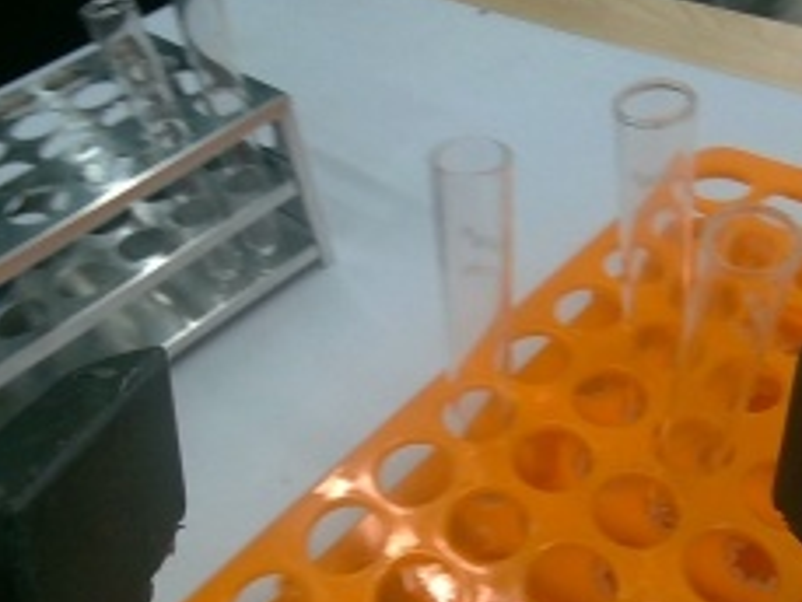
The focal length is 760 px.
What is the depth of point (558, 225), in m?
0.306
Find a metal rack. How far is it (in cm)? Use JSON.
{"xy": [26, 243], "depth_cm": 21.9}
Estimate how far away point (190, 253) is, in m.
0.261
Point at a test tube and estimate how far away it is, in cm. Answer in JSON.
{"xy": [471, 159], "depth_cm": 14.4}
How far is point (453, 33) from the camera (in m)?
0.429
